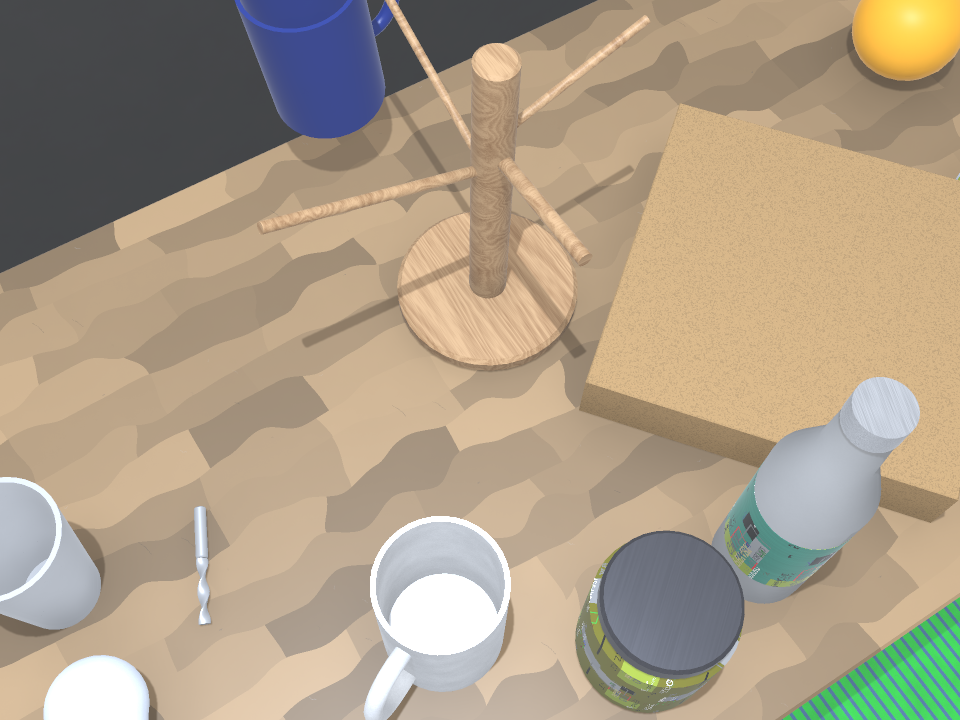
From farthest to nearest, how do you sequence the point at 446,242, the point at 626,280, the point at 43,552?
the point at 446,242 > the point at 626,280 > the point at 43,552

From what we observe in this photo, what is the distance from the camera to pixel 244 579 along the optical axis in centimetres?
67.3

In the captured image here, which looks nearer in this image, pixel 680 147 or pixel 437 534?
pixel 437 534

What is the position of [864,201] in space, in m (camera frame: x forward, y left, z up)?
(0.754, -0.268, 0.111)

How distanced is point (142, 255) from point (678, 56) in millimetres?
447

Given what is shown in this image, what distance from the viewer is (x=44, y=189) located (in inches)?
38.29

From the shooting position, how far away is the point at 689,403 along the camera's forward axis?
0.682m

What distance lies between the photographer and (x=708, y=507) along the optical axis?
69.9cm

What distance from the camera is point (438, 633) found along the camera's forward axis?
2.152 ft

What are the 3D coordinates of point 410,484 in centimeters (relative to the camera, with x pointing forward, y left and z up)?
(70.3, 4.5, -8.1)

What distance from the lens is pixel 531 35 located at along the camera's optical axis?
87.8cm

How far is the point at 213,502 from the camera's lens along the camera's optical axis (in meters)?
0.696

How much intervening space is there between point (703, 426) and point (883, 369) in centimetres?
12.3

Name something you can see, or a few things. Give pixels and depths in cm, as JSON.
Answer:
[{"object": "jar", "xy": [659, 621], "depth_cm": 55.7}]

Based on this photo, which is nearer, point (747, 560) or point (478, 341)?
point (747, 560)

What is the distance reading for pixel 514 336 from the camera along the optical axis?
0.737 metres

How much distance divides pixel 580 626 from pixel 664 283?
0.236m

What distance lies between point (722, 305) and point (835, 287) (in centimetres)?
7.9
